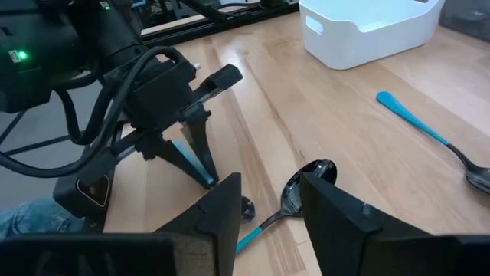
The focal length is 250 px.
Q1. how far ahead along the gripper direction is the handle near (385, 98)
Report lengths in cm.
A1. 23

Q2. What side-to-side motion aligns the claw with the handle near (385, 98)? Report lengths in cm. Positive means right.
A2. +17

Q3. How far ahead of your fingertips is the black spoon near (322, 168), counting only the way the gripper faces? Report lengths in cm.
A3. 11

Q4. Need the left-right offset of the black spoon near (322, 168) wrt the fingertips. Report lengths in cm. Use signs: + is right.
A4. +6

